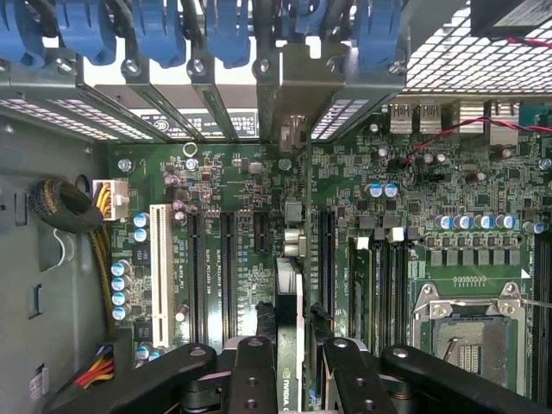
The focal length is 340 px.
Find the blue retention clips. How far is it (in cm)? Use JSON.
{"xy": [228, 29], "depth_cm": 9.1}
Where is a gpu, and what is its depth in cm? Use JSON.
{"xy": [291, 331], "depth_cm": 13.6}
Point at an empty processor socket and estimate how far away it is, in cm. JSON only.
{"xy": [470, 331], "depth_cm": 22.0}
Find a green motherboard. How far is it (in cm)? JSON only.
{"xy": [251, 185], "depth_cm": 21.4}
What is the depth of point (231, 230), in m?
0.213
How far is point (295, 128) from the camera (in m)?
0.163
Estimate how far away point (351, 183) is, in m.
0.216
